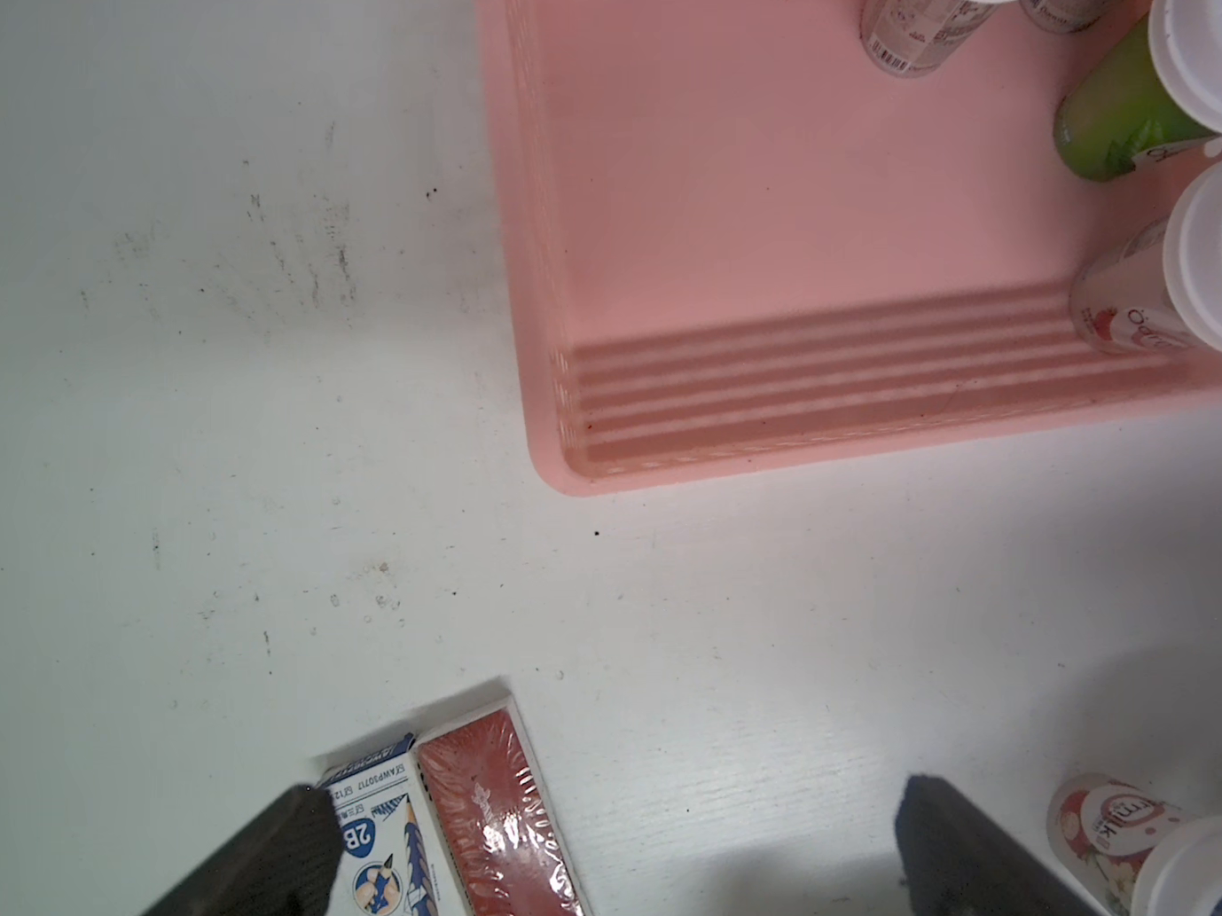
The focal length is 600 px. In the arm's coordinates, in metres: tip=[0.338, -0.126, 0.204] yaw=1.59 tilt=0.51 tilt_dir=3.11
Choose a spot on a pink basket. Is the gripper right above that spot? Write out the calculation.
Pink basket: pixel (801, 240)
Going straight down, the gripper lands at: (611, 599)
Gap right in the image ≈ 0.093 m
Gap up in the image ≈ 0.164 m
Image right, in the arm's axes = (cos(yaw), sin(yaw)) = (cos(1.59), sin(1.59)) = (-0.019, 1.000)
Image up, in the arm's axes = (-sin(yaw), cos(yaw)) = (-1.000, -0.019)
Move = gap right × image right + gap up × image up = 0.093 × (-0.019, 1.000) + 0.164 × (-1.000, -0.019) = (-0.166, 0.090) m
Goal = tip + move = (0.338, -0.126) + (-0.166, 0.090) = (0.172, -0.036) m
Length of the move = √((-0.166)² + 0.090²) = 0.189 m
Lined up (within 0.02 m)? 0.189 ≥ 0.02, so no
